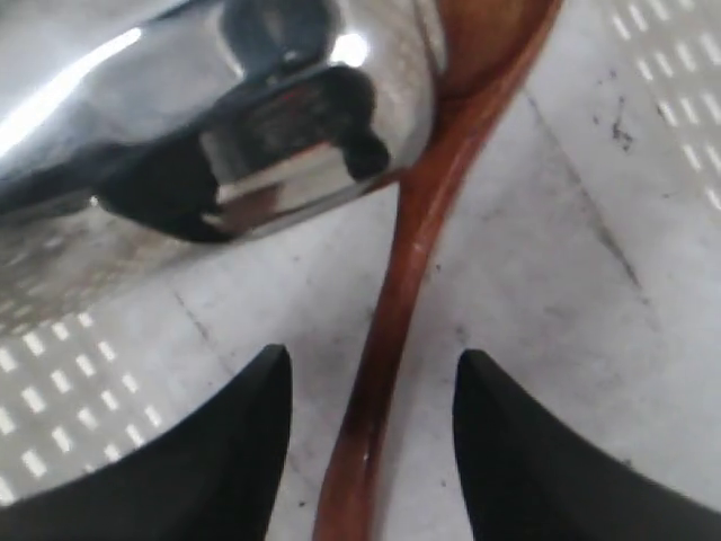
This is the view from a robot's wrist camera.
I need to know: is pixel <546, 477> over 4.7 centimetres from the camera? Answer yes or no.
yes
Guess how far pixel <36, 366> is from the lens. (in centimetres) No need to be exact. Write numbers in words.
fourteen centimetres
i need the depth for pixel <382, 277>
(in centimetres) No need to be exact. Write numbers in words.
thirteen centimetres
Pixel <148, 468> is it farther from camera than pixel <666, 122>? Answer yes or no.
no
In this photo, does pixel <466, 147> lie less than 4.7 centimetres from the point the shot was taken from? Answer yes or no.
no
